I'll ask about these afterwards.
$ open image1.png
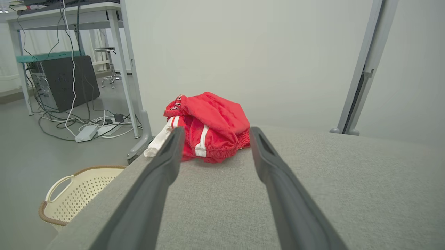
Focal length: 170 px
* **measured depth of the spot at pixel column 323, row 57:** 64.9 cm
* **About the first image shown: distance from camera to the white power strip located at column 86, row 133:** 113.1 cm
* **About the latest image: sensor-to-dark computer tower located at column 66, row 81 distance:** 142.5 cm
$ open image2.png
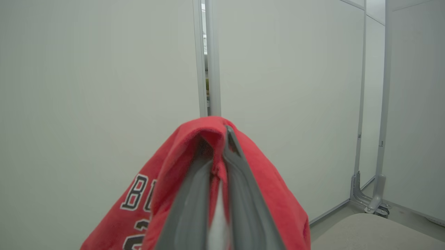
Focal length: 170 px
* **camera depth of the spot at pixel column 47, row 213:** 38.4 cm
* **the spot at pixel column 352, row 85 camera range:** 94.2 cm
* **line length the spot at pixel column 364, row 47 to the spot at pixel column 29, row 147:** 146.4 cm
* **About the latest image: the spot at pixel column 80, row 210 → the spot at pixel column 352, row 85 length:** 129.1 cm
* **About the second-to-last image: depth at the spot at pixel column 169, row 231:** 22.1 cm
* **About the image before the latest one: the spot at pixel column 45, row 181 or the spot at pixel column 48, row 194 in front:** the spot at pixel column 48, row 194
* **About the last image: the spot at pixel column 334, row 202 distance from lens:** 98.4 cm
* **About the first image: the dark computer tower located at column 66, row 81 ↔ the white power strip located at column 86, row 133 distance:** 67.3 cm
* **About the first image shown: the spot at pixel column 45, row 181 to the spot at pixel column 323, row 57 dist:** 134.0 cm
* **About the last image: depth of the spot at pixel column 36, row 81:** 35.8 cm
